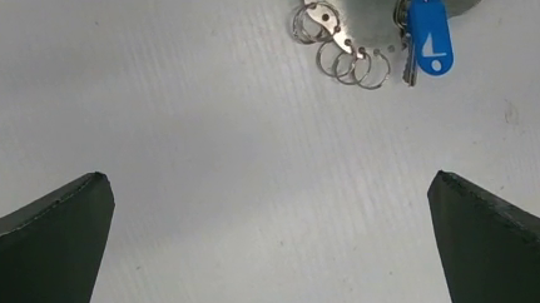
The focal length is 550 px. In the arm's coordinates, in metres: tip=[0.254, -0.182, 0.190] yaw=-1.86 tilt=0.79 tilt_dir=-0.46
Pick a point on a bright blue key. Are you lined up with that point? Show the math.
Bright blue key: at (429, 19)
Where the gripper would land, going straight down: (228, 120)
Gap right in the picture ≈ 0.112 m
Gap up in the picture ≈ 0.058 m
Picture right, in the arm's axes = (cos(yaw), sin(yaw)) = (cos(-1.86), sin(-1.86)) = (-0.285, -0.958)
Picture up, in the arm's axes = (-sin(yaw), cos(yaw)) = (0.958, -0.285)
Move = gap right × picture right + gap up × picture up = 0.112 × (-0.285, -0.958) + 0.058 × (0.958, -0.285) = (0.024, -0.124) m
Target = tip + move = (0.254, -0.182) + (0.024, -0.124) = (0.278, -0.306) m
Distance to move = √(0.024² + (-0.124)²) = 0.126 m
Lined up (within 0.02 m)? 0.126 ≥ 0.02, so no
